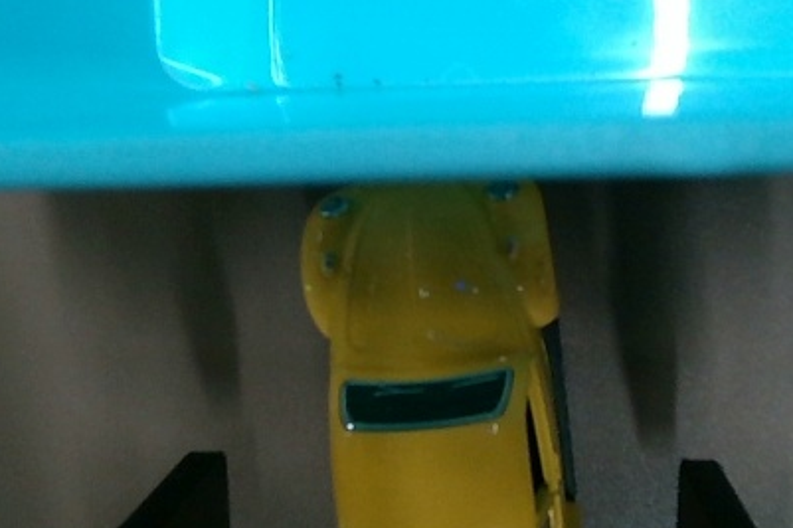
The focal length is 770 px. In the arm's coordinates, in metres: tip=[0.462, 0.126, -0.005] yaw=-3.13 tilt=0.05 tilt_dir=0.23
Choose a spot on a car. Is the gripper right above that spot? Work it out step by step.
Car: pixel (449, 459)
Where the gripper would land: (454, 501)
Error right in the image: about 0.003 m
Error up in the image: about 0.024 m
Image right, in the arm's axes = (cos(yaw), sin(yaw)) = (cos(-3.13), sin(-3.13)) = (-1.000, -0.012)
Image up, in the arm's axes = (-sin(yaw), cos(yaw)) = (0.012, -1.000)
Move = error right * image right + error up * image up = 0.003 * (-1.000, -0.012) + 0.024 * (0.012, -1.000) = (-0.003, -0.024) m
Target = tip + move = (0.462, 0.126) + (-0.003, -0.024) = (0.459, 0.102) m
Length of the move = sqrt((-0.003)^2 + (-0.024)^2) = 0.024 m
Lined up (within 0.02 m)? 0.024 >= 0.02, so no
